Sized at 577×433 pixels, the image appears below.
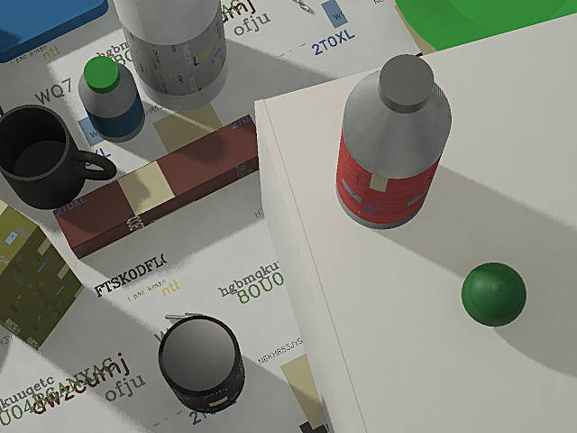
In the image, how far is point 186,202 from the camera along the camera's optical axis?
3.733 ft

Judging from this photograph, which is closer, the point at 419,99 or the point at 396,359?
the point at 419,99

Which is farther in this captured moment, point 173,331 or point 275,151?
point 173,331

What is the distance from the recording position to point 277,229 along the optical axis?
1.023m

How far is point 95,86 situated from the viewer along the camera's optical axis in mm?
1060

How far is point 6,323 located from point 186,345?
0.145 meters

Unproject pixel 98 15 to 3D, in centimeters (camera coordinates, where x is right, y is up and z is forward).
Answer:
(-18.4, 19.5, 119.7)

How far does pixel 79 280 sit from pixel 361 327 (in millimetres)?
356

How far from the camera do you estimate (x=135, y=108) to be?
111.9 cm

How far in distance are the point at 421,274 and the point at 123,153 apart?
414 millimetres

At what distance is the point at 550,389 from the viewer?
824 mm

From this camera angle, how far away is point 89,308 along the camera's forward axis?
1122 mm

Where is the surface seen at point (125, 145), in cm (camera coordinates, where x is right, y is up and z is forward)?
(-15.4, 6.7, 116.5)

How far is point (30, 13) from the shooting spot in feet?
3.932

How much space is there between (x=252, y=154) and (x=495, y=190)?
1.036 feet

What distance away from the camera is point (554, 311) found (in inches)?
32.99

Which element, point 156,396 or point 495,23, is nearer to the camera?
point 156,396

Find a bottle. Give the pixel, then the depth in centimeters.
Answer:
[111, 99], 108.0 centimeters
